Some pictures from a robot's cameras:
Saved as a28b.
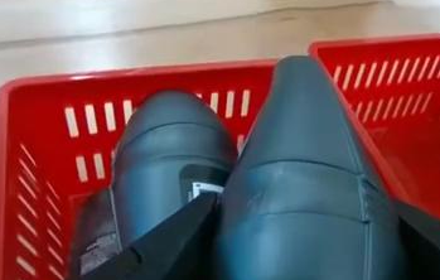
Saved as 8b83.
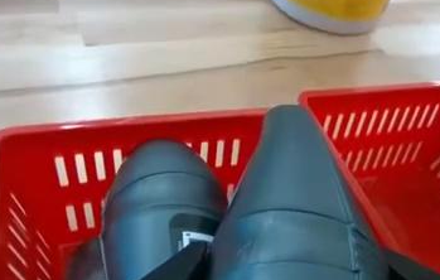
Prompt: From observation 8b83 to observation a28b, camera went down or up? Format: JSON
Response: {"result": "down"}

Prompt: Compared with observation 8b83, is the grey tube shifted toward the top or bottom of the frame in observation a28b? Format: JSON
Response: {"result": "top"}

